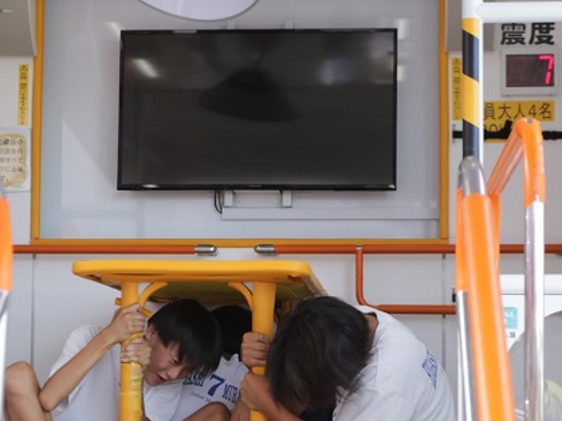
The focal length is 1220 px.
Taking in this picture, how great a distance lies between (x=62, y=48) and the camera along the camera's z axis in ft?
19.8

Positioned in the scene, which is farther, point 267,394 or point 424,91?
point 424,91

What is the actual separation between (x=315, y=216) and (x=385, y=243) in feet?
1.31

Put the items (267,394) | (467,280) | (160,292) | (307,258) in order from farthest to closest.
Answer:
(307,258) → (160,292) → (267,394) → (467,280)

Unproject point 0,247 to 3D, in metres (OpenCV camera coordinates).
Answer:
(-0.41, 0.05, 1.77)

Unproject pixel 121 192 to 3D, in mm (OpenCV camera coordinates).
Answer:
(-777, -87, 5950)

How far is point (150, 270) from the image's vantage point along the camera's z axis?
364 centimetres

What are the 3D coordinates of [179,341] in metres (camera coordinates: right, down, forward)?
(-0.34, 0.44, 4.05)

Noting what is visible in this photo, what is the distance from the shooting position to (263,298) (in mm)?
3841

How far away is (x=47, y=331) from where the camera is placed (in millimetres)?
5758

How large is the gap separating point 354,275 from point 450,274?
44 centimetres

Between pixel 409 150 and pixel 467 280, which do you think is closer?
pixel 467 280

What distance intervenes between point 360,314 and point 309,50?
2532 millimetres

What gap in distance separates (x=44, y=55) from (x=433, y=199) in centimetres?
202

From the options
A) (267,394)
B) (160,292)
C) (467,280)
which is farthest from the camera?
(160,292)

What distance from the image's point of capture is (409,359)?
3512 millimetres

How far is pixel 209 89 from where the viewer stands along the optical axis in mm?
5913

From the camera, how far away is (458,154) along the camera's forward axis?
19.0ft

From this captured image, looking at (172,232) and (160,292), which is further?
(172,232)

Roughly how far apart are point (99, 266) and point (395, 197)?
2.48 meters

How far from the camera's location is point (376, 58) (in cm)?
583

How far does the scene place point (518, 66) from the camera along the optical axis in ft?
19.1

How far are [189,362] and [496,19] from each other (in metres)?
1.54
